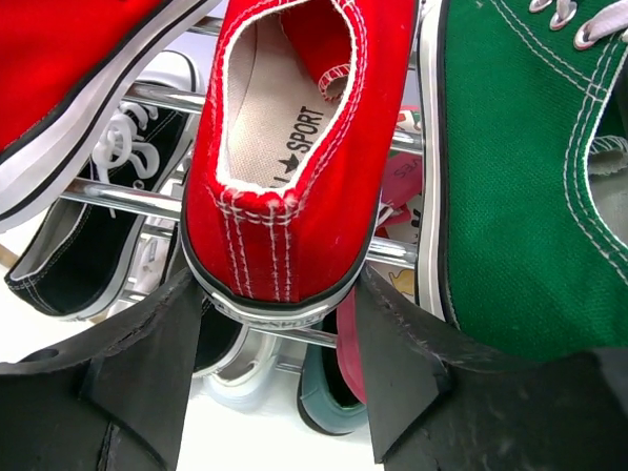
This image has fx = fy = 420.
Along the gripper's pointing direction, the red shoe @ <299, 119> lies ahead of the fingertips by 22 millimetres.
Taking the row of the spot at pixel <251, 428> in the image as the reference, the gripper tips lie above it.
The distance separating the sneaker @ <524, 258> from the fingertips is 78 millimetres.
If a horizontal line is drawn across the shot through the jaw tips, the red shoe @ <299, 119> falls above it.
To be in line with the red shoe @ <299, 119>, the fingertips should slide 7 millimetres to the right.
